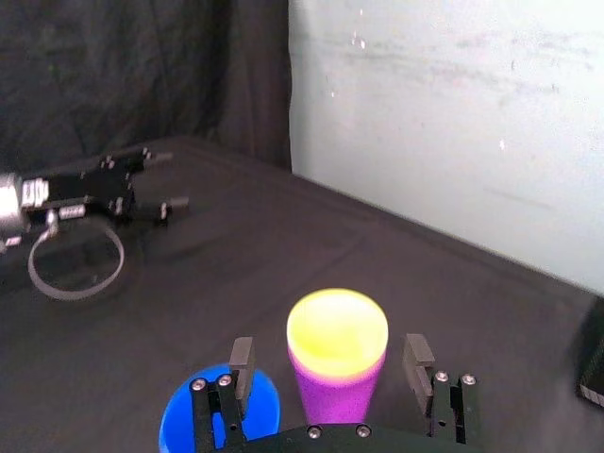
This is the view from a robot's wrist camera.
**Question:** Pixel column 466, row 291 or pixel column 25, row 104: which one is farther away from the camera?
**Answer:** pixel column 25, row 104

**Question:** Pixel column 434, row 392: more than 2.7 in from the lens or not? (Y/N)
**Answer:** Y

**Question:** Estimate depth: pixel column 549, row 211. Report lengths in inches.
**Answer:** 24.6 in

